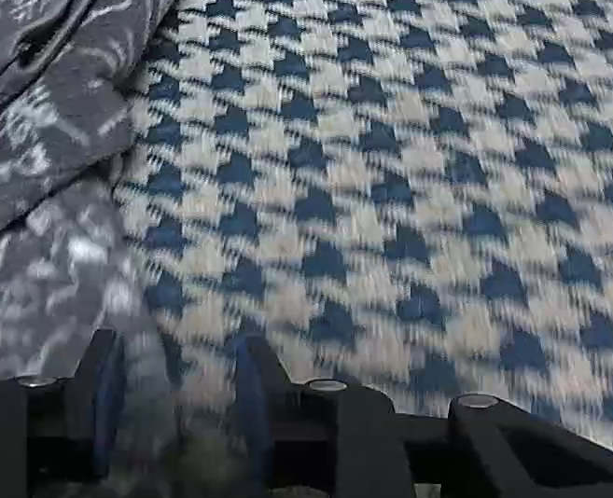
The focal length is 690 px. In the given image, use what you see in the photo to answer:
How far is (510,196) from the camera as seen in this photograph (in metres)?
0.213

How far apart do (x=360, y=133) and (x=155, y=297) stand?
89 millimetres

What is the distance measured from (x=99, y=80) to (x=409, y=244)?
0.370 feet

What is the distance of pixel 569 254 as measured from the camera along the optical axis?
0.653 ft

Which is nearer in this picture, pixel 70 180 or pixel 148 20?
pixel 70 180

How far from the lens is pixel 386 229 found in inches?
8.45

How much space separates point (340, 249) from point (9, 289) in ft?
0.323

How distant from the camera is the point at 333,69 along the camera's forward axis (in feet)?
0.843

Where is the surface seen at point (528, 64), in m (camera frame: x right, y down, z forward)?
(0.085, -0.066, 0.246)

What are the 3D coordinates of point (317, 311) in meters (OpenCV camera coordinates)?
(0.003, 0.018, 0.200)

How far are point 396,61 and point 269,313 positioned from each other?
0.113 m

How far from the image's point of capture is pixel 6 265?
19.2cm

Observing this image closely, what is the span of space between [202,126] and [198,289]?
0.227 feet

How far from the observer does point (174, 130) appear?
0.249 metres

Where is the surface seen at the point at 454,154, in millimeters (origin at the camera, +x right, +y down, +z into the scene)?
(50, -30, 227)

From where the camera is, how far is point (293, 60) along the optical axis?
10.33 inches

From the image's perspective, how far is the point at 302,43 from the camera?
0.874ft

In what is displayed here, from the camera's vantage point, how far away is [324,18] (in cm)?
27.3

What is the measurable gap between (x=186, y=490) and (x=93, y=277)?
0.066m
